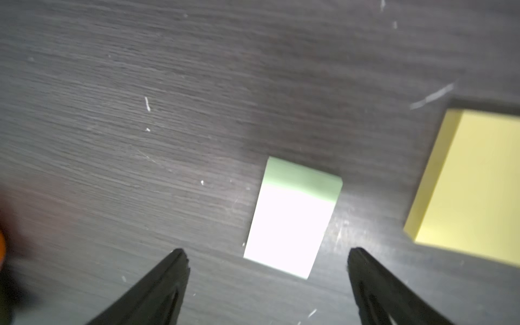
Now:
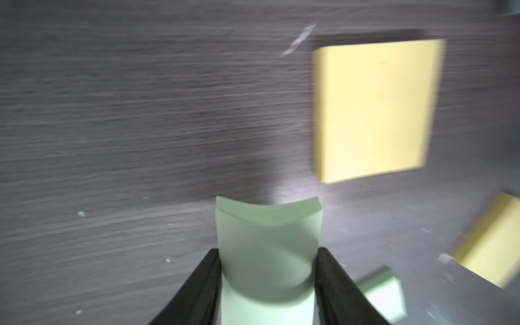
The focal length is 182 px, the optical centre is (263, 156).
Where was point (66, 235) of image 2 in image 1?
[185, 194]
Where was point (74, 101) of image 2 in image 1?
[228, 101]
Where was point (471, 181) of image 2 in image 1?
out of view
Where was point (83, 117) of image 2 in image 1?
[229, 114]
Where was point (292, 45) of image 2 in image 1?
[425, 100]
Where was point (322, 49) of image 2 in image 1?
[461, 113]
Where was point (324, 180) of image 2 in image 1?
[415, 239]
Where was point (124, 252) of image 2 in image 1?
[215, 223]
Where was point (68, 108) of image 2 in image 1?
[222, 106]
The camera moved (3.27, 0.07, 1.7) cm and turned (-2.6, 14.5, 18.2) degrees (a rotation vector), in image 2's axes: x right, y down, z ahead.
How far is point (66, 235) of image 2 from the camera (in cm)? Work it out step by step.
Same point in image 1: (185, 194)
Lens distortion: small
With the camera's turn undone = (185, 194) rotated by (2.6, -14.5, -18.2) degrees = (143, 224)
Parallax in x = 143 - 66 = 77 px
Pixels from centre = 143 - 263 = -120 px
Depth = (focal length × move right - pixels from centre × move ahead) / parallax = (182 × 3.27 - (-120) × 1.7) / 77 = (595.14 - (-204)) / 77 = 799.14 / 77 = 10.4 cm
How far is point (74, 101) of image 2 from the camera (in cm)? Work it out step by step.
Same point in image 1: (228, 101)
Lens distortion: small
With the camera's turn undone = (228, 101) rotated by (2.6, -14.5, -18.2) degrees = (157, 109)
Parallax in x = 157 - 74 = 83 px
Pixels from centre = 157 - 263 = -106 px
Depth = (focal length × move right - pixels from centre × move ahead) / parallax = (182 × 3.27 - (-106) × 1.7) / 83 = (595.14 - (-180.2)) / 83 = 775.34 / 83 = 9.3 cm
